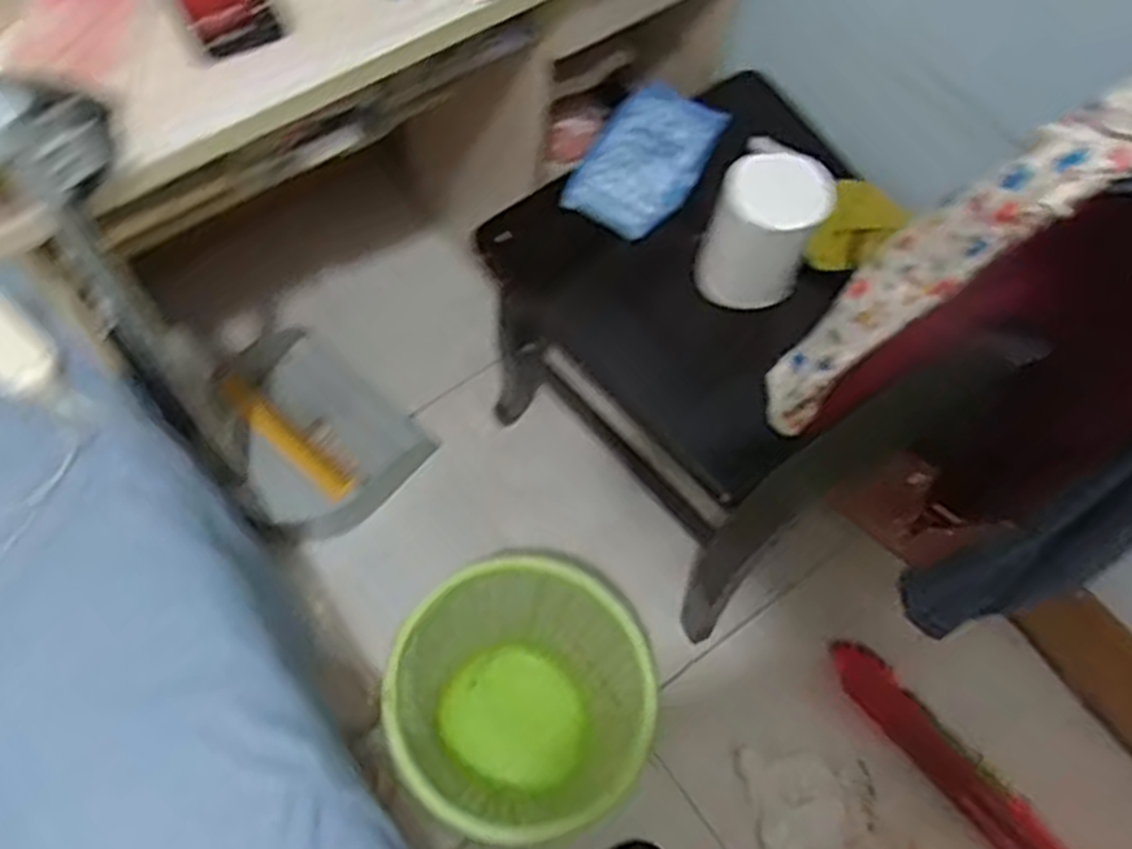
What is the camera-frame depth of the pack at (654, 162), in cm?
108.8
